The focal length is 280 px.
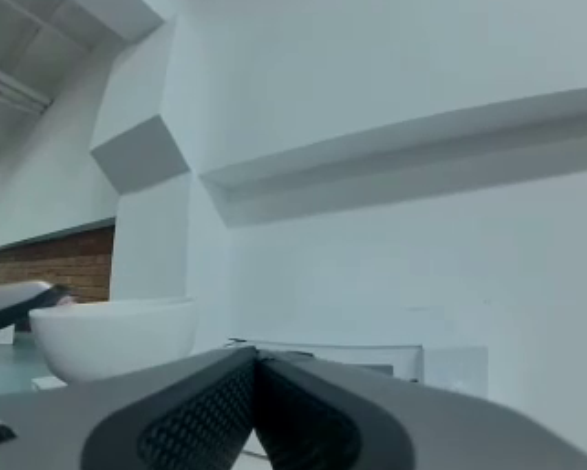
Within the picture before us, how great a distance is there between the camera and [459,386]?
346 millimetres

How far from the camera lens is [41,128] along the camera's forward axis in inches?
69.56

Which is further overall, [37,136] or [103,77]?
[37,136]

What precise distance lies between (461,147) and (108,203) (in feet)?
4.409

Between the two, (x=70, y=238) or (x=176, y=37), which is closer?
(x=176, y=37)

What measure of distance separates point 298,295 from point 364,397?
2.407 ft

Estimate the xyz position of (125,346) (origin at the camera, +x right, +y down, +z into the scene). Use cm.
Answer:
(-7.2, 5.0, 10.3)

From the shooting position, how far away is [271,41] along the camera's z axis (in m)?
0.808

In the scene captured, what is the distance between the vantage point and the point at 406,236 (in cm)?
71.6

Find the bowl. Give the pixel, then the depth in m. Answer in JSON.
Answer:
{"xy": [112, 337], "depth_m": 0.100}

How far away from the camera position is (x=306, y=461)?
7.6 cm

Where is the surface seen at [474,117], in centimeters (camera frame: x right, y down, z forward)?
(45.4, -27.8, 59.6)

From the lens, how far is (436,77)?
0.591m

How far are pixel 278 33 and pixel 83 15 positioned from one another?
190.1 cm

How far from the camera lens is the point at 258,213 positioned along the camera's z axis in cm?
89.2

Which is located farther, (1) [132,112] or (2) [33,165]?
(2) [33,165]

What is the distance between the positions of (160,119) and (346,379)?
823 mm

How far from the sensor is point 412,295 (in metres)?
0.686
